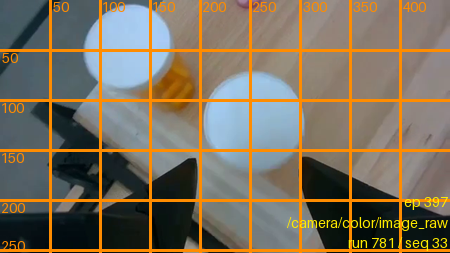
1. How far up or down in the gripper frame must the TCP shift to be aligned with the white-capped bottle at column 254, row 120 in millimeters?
up 24 mm
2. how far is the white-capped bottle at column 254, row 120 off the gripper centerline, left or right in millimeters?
right 2 mm
